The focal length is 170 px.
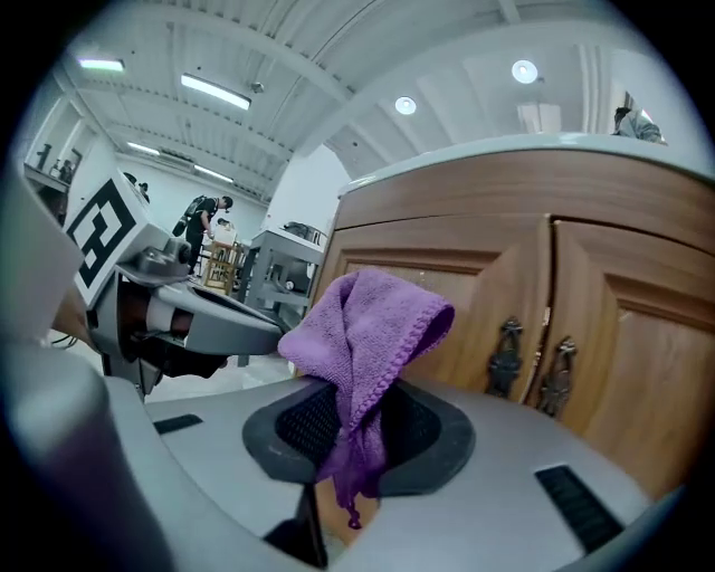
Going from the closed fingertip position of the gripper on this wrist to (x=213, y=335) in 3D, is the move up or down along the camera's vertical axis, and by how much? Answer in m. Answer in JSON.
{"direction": "up", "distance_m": 0.021}

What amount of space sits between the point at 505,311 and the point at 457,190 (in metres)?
0.115

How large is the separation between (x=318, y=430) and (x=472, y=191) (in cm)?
20.9

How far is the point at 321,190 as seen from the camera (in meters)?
3.352

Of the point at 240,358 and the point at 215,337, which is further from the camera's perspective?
the point at 240,358

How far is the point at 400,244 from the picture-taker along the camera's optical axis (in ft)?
0.560

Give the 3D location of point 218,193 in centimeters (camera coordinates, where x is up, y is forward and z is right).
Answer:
(273.1, 361.9, -410.8)

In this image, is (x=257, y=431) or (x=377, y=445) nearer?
(x=257, y=431)

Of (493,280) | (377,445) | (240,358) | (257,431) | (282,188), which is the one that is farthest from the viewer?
(282,188)

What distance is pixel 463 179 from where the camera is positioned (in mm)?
130

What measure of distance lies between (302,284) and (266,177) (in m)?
3.727

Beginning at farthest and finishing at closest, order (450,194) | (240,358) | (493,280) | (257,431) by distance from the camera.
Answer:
(240,358), (450,194), (493,280), (257,431)

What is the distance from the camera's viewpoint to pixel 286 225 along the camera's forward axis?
259.3 cm

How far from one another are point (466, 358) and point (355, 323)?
0.086 meters

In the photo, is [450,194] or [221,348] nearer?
[221,348]

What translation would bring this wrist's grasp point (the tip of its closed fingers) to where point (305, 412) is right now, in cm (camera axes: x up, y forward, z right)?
(-0.4, -4.2, -1.8)

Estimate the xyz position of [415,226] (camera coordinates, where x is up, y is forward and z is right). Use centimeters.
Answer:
(6.3, 16.1, 5.5)

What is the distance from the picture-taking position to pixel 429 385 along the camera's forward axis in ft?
0.258

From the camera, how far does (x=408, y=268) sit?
0.166 meters

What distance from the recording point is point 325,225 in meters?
3.659

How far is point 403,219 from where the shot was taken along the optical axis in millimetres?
175

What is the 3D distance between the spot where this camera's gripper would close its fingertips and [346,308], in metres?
0.040

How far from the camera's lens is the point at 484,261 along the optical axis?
4.37 inches

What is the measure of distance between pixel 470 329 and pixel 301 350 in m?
0.119

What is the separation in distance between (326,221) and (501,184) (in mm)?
3941

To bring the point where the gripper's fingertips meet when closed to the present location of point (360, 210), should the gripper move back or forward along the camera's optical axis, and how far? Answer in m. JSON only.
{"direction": "forward", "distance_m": 0.128}

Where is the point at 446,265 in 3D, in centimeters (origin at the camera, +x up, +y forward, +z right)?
(2.0, 13.5, 7.3)
